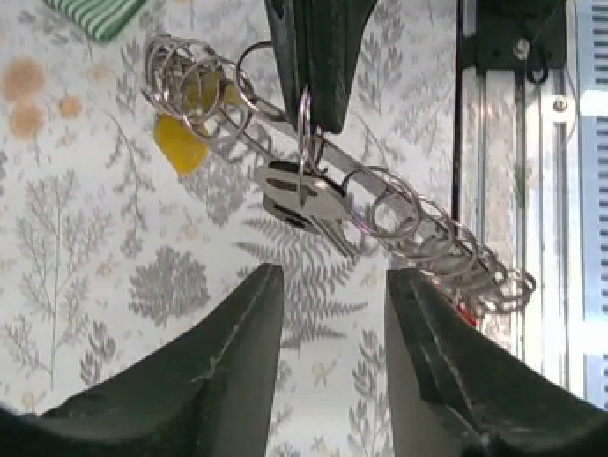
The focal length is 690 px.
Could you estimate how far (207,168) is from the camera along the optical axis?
547 mm

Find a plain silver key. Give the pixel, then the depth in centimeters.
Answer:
(304, 200), 17.7 centimeters

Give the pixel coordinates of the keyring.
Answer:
(305, 140)

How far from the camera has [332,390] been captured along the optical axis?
48.9cm

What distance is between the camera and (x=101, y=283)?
0.54 metres

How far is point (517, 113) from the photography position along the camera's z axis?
1.706 feet

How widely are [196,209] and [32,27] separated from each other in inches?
9.18

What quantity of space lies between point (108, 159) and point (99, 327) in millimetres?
134

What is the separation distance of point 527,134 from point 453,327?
1.463ft

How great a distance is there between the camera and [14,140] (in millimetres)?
579

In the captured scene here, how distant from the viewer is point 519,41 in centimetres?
52.4

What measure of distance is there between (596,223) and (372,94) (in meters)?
0.20

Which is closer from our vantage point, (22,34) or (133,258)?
(133,258)

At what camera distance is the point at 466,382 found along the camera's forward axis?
0.08 meters

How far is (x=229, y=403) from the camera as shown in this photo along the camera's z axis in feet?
0.28

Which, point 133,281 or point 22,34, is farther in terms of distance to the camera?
point 22,34

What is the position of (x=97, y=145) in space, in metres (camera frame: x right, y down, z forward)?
(-0.167, -0.068, 0.566)

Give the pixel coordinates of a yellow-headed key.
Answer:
(184, 140)

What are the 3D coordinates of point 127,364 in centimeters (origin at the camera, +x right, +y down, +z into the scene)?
(-12.9, 9.9, 51.7)
